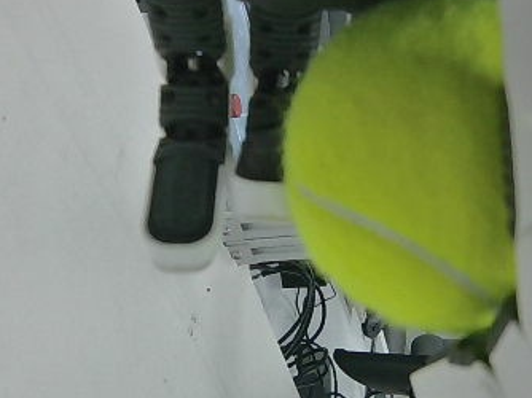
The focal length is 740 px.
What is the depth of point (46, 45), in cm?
46.8
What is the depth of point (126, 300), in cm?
53.2
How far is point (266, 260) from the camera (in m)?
0.704
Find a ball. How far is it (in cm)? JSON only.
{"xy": [395, 124], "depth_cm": 10.6}
